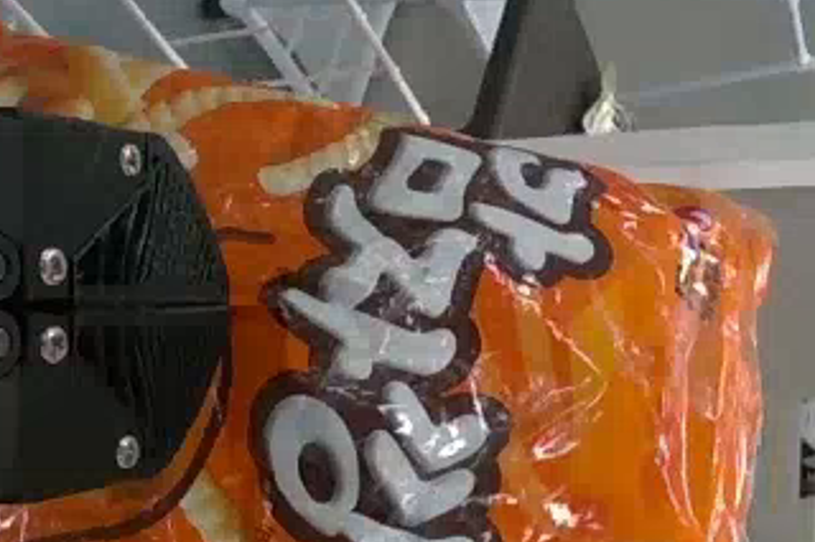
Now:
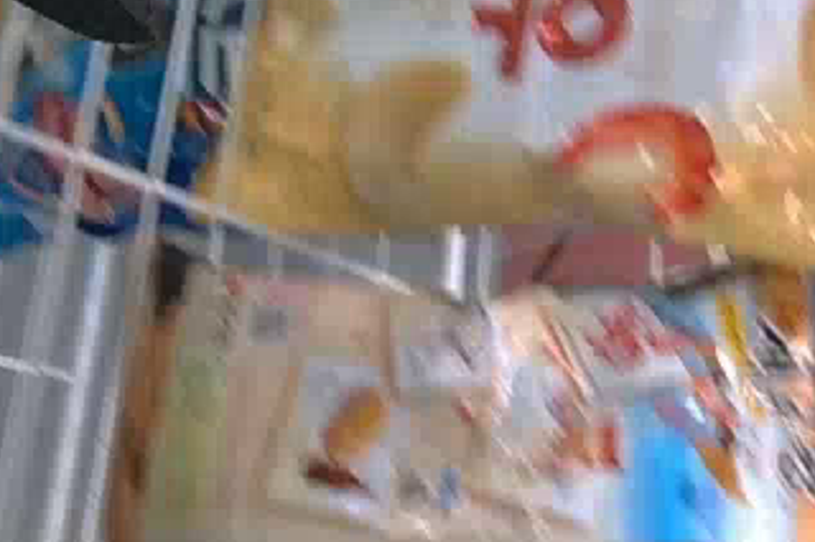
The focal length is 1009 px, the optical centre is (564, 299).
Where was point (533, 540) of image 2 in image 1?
out of view
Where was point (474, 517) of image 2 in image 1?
out of view
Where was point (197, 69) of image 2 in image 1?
out of view
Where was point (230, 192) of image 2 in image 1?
out of view
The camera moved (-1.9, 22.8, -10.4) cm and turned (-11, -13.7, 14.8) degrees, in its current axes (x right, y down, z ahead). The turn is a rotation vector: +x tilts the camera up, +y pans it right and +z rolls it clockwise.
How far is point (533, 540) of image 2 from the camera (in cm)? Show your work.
Match in image 1: out of view, so can't triangulate
Estimated depth: about 24.0 cm
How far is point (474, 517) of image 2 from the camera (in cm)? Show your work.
Match in image 1: out of view, so can't triangulate
Estimated depth: about 24.0 cm
